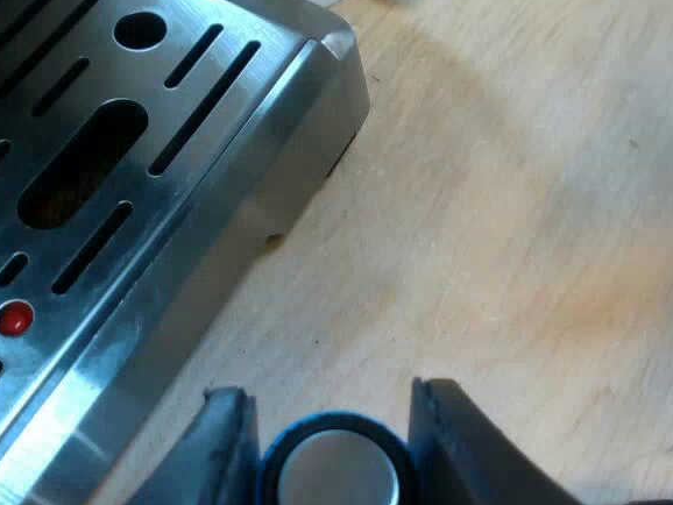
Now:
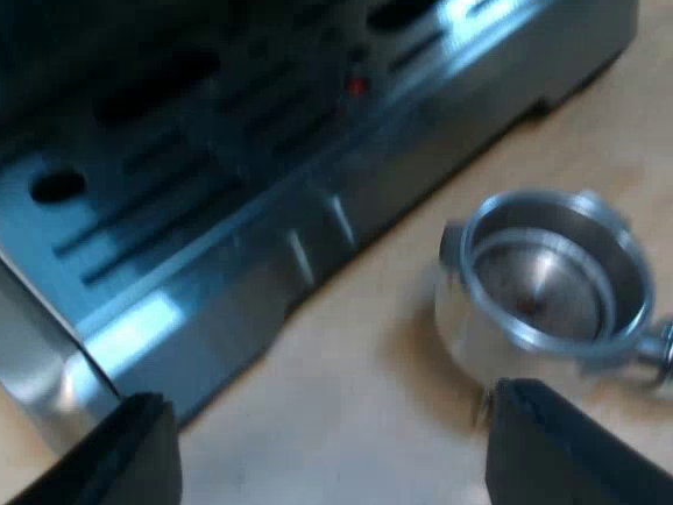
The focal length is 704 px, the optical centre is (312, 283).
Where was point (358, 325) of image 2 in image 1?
out of view
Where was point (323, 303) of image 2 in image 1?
out of view
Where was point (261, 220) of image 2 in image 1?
out of view
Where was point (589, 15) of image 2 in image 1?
[304, 124]
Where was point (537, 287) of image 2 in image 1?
out of view
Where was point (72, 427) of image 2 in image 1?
out of view
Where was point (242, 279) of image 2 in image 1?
out of view
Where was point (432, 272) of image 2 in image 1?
hidden
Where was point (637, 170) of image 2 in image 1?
[394, 278]
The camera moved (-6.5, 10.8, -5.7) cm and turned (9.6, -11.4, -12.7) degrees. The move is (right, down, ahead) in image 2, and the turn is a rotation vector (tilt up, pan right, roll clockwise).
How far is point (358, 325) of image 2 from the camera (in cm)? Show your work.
Same point in image 1: out of view, so can't triangulate
Depth by eye ≈ 27.8 cm
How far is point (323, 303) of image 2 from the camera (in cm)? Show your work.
Same point in image 1: out of view, so can't triangulate
Depth by eye ≈ 28.4 cm
